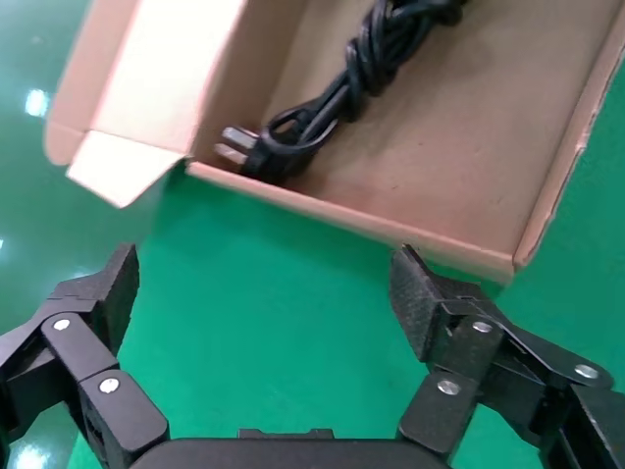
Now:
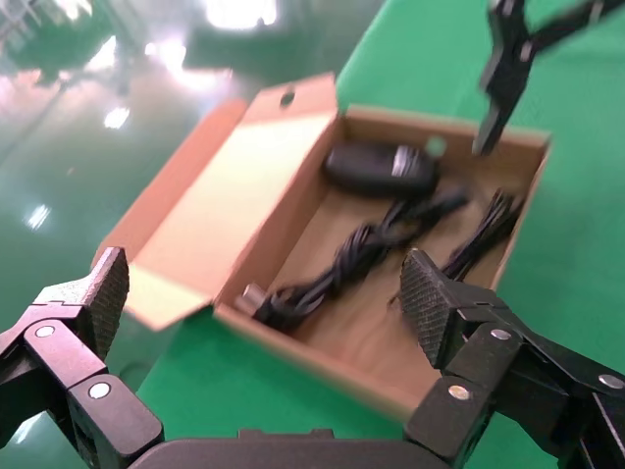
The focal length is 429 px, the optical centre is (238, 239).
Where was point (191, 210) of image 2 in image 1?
[144, 38]
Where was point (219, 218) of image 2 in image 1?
[177, 38]
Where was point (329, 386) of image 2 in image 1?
[359, 239]
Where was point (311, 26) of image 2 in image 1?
out of view
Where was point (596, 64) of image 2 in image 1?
out of view
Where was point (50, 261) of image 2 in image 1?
hidden
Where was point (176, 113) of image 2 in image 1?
out of view
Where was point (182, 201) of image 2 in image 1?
[133, 29]
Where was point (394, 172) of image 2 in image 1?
out of view
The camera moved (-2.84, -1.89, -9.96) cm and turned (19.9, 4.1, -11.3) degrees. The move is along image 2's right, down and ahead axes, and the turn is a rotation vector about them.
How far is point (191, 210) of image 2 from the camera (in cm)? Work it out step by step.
Same point in image 1: (144, 38)
Lens distortion: small
Corrected for the turn = (144, 38) rotated by (-19.9, -4.1, 11.3) degrees = (146, 182)
Shift in x = 146 - 191 = -45 px
Pixels from centre = 146 - 238 = -92 px
Depth = (focal length × move right - pixels from centre × move ahead) / shift = (429 × (-2.84) - (-92) × (-9.96)) / (-45) = (-1218.36 - 916.32) / (-45) = -2134.68 / (-45) = 47.4 cm
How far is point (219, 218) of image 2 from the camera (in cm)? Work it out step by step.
Same point in image 1: (177, 38)
Lens distortion: small
Corrected for the turn = (177, 38) rotated by (-19.9, -4.1, 11.3) degrees = (176, 188)
Shift in x = 176 - 219 = -43 px
Pixels from centre = 176 - 238 = -62 px
Depth = (focal length × move right - pixels from centre × move ahead) / shift = (429 × (-2.84) - (-62) × (-9.96)) / (-43) = (-1218.36 - 617.52) / (-43) = -1835.88 / (-43) = 42.7 cm
